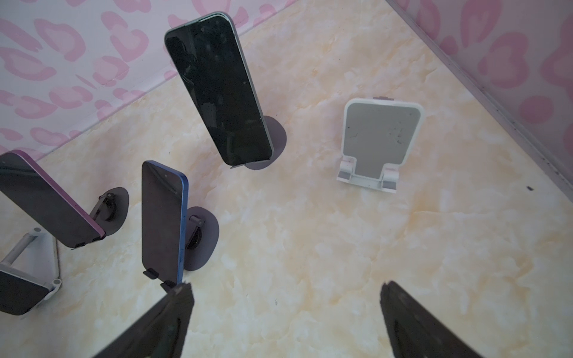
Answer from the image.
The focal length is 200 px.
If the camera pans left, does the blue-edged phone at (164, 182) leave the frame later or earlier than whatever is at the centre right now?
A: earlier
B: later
B
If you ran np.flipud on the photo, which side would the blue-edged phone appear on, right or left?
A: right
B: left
B
